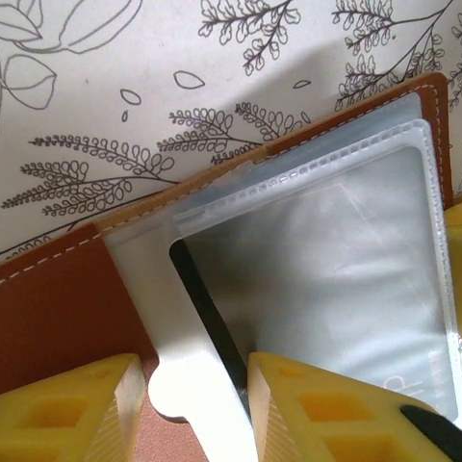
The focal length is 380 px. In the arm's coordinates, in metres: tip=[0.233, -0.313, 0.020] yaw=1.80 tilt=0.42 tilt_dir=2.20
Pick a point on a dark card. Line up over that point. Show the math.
Dark card: at (206, 303)
Where the gripper would land: (191, 366)
Offset right in the picture ≈ 0.004 m
Offset up in the picture ≈ 0.018 m
Picture right, in the arm's axes = (cos(yaw), sin(yaw)) = (cos(1.80), sin(1.80)) = (-0.227, 0.974)
Picture up, in the arm's axes = (-sin(yaw), cos(yaw)) = (-0.974, -0.227)
Move = offset right × picture right + offset up × picture up = 0.004 × (-0.227, 0.974) + 0.018 × (-0.974, -0.227) = (-0.018, 0.000) m
Target = tip + move = (0.233, -0.313) + (-0.018, 0.000) = (0.215, -0.313) m
Length of the move = √((-0.018)² + 0.000²) = 0.018 m
Lined up before moving (within 0.02 m)? 0.018 < 0.02, so yes
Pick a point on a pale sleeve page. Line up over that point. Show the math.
Pale sleeve page: at (164, 319)
Where the gripper would land: (191, 366)
Offset right in the picture ≈ -0.006 m
Offset up in the picture ≈ 0.015 m
Picture right, in the arm's axes = (cos(yaw), sin(yaw)) = (cos(1.80), sin(1.80)) = (-0.227, 0.974)
Picture up, in the arm's axes = (-sin(yaw), cos(yaw)) = (-0.974, -0.227)
Move = offset right × picture right + offset up × picture up = -0.006 × (-0.227, 0.974) + 0.015 × (-0.974, -0.227) = (-0.013, -0.009) m
Target = tip + move = (0.233, -0.313) + (-0.013, -0.009) = (0.220, -0.322) m
Length of the move = √((-0.013)² + (-0.009)²) = 0.016 m
Lined up before moving (within 0.02 m)? 0.016 < 0.02, so yes
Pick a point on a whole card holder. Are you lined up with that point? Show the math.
Whole card holder: at (0, 328)
Where the gripper would land: (191, 366)
Offset right in the picture ≈ -0.042 m
Offset up in the picture ≈ 0.019 m
Picture right, in the arm's axes = (cos(yaw), sin(yaw)) = (cos(1.80), sin(1.80)) = (-0.227, 0.974)
Picture up, in the arm's axes = (-sin(yaw), cos(yaw)) = (-0.974, -0.227)
Move = offset right × picture right + offset up × picture up = -0.042 × (-0.227, 0.974) + 0.019 × (-0.974, -0.227) = (-0.009, -0.045) m
Target = tip + move = (0.233, -0.313) + (-0.009, -0.045) = (0.224, -0.358) m
Length of the move = √((-0.009)² + (-0.045)²) = 0.046 m
Lined up (within 0.02 m)? 0.046 ≥ 0.02, so no
